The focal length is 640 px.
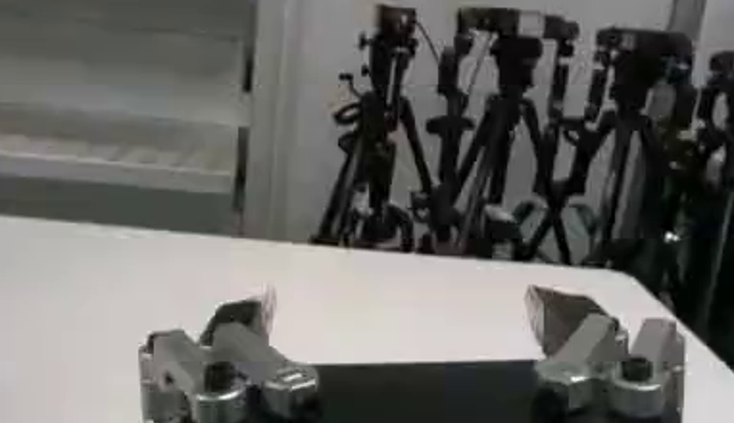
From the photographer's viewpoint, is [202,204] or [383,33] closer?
[383,33]

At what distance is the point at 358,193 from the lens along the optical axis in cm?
125.5

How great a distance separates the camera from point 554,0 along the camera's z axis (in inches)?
63.63

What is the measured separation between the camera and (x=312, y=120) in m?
1.625

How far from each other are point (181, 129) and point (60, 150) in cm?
27.7

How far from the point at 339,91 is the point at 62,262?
1101mm

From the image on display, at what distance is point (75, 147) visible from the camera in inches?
47.71

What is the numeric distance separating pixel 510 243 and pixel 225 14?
2.666ft

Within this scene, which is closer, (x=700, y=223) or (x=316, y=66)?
(x=700, y=223)

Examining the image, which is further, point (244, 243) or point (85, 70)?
point (85, 70)

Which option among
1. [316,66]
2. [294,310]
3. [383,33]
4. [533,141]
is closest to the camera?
[294,310]

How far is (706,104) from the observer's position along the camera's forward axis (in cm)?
146.1

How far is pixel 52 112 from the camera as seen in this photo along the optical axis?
4.712 ft

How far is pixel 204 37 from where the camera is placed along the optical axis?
1425 millimetres

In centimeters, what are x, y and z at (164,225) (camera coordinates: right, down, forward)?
(-47.7, 3.2, 152.4)

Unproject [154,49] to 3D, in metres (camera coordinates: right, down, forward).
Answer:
(-0.477, -0.366, 1.428)

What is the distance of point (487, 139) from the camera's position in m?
1.313

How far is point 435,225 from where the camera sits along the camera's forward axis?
4.319 feet

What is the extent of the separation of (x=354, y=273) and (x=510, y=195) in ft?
2.918

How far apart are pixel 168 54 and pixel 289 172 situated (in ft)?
1.349

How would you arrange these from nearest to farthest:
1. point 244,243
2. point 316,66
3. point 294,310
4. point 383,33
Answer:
point 294,310, point 244,243, point 383,33, point 316,66

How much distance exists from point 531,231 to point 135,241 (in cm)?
101.7

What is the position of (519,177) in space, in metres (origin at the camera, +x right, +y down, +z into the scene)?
(0.354, -0.079, 1.459)
